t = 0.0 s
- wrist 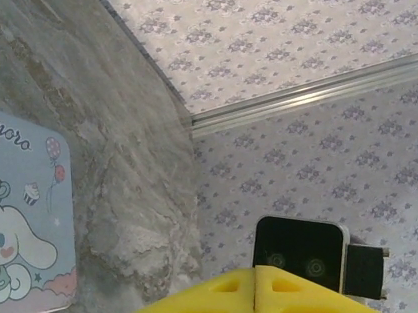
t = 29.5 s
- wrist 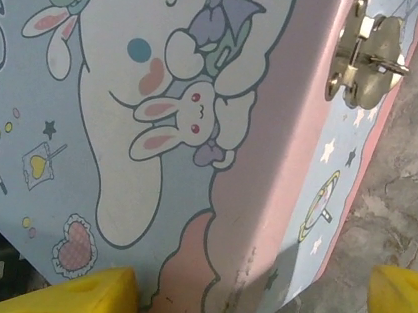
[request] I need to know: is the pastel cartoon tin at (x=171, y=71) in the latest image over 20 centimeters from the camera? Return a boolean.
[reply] false
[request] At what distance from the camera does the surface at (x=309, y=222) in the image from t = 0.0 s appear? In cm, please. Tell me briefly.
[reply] Somewhere near 17.9 centimeters.
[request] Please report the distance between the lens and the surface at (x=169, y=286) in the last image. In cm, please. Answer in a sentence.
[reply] It's roughly 9.0 centimeters from the lens.
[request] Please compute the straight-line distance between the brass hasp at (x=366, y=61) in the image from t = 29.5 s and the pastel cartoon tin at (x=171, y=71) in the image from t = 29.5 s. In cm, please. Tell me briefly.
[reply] Close to 4.3 centimeters.
